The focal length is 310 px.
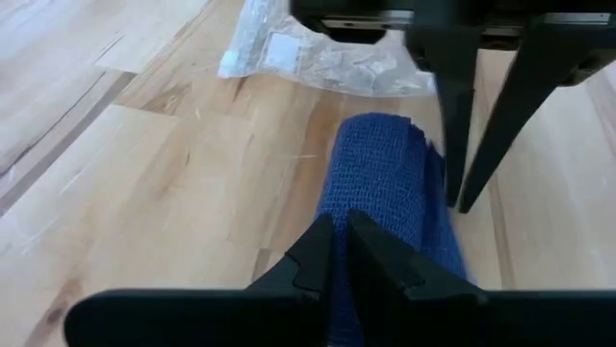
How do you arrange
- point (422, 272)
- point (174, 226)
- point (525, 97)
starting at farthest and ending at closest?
point (174, 226) → point (525, 97) → point (422, 272)

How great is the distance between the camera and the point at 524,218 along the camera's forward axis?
15.6 centimetres

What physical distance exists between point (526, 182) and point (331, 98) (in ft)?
0.402

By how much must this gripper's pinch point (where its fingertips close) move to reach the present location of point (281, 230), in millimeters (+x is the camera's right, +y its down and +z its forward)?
(-23, 6, 35)

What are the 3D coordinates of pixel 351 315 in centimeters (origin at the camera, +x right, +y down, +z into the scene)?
(1.3, 4.2, 9.4)

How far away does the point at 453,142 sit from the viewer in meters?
0.137

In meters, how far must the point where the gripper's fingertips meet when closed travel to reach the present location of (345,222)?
0.004

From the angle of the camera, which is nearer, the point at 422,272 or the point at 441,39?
the point at 422,272

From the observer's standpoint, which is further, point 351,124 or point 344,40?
point 344,40

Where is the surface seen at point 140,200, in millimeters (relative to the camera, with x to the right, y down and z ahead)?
(-82, 11, 149)

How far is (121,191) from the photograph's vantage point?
152 millimetres

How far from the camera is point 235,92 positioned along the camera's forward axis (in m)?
0.201

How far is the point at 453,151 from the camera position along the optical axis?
13.8 cm

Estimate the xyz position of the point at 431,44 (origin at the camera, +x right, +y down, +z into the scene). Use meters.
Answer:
(0.050, -0.054, 0.126)

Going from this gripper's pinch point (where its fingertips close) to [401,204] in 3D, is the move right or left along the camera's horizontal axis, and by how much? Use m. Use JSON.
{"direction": "right", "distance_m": 0.024}

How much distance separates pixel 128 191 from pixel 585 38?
0.195 meters

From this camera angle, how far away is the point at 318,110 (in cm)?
19.5

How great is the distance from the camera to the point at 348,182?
0.406 feet

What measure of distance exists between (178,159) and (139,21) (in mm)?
153

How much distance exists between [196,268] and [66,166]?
93 mm

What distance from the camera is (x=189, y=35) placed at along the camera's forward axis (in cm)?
23.7

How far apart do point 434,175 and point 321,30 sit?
0.311 feet

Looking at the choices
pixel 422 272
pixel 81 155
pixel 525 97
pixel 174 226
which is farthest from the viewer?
pixel 81 155

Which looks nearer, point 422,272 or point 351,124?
point 422,272

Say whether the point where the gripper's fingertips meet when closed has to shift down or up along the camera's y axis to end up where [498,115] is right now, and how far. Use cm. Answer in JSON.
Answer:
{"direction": "up", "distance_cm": 4.4}

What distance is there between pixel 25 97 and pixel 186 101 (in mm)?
95

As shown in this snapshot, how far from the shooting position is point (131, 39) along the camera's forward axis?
23.0cm
